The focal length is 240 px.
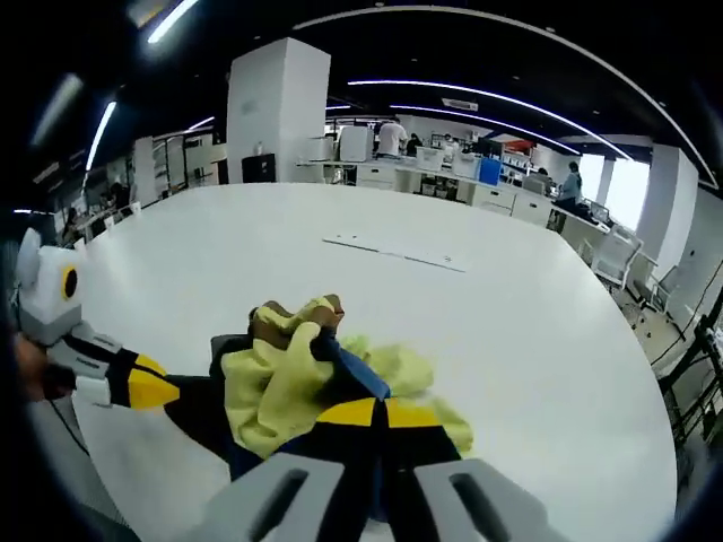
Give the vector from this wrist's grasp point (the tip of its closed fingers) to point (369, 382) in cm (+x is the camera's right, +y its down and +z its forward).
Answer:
(-1.4, -0.2, 0.2)

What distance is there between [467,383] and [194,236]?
0.69 metres

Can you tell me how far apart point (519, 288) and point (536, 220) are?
6.633 feet

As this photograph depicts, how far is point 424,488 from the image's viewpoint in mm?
45

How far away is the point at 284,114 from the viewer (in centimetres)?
201.5

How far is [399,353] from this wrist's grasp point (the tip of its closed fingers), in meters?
0.07

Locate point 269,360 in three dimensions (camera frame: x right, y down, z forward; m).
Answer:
(-0.074, 0.051, 0.150)

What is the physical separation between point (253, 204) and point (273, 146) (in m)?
2.07

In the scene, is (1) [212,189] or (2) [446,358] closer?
(2) [446,358]

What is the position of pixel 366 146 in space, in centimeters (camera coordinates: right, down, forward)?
(-8.2, -143.1, 207.9)

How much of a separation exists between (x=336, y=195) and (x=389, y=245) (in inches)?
18.58

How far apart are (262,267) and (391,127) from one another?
164.78 inches

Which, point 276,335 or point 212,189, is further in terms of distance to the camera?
point 212,189

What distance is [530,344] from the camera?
0.865 ft

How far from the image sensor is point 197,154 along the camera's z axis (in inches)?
160.95

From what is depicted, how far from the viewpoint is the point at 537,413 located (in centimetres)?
17.9

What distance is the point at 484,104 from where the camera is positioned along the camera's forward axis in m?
4.08

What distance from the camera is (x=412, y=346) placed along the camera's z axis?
10.16 inches

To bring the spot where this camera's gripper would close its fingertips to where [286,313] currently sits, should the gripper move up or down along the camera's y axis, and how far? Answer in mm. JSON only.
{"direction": "up", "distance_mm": 34}

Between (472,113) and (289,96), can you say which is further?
(472,113)

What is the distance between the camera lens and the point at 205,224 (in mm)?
583

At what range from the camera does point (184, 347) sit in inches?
8.55

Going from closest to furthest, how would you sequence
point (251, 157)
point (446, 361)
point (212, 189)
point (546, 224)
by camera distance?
1. point (446, 361)
2. point (212, 189)
3. point (546, 224)
4. point (251, 157)

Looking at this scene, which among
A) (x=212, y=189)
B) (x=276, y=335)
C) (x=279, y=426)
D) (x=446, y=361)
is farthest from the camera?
(x=212, y=189)

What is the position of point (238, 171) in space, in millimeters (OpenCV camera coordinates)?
(-1757, -1525, 2437)

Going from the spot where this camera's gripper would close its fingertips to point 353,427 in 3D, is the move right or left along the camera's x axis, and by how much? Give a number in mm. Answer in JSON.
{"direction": "left", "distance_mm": 20}

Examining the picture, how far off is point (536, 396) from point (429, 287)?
225 millimetres
